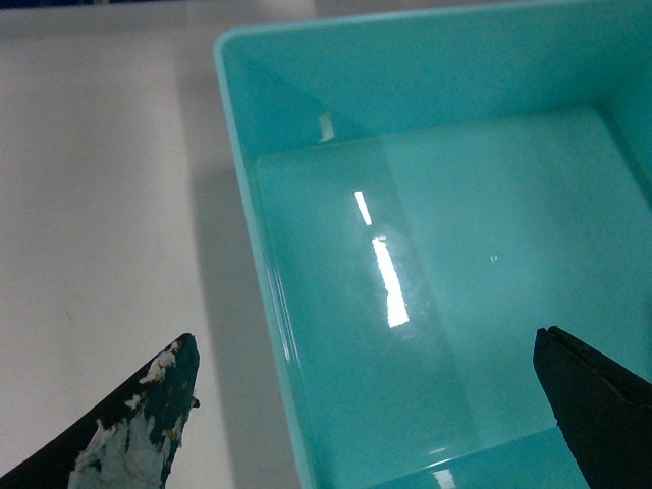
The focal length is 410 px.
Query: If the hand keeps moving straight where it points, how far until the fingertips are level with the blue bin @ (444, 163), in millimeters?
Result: 217
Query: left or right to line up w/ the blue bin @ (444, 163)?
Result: right
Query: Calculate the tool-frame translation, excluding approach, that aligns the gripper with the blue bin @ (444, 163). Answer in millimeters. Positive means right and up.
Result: 73, -24
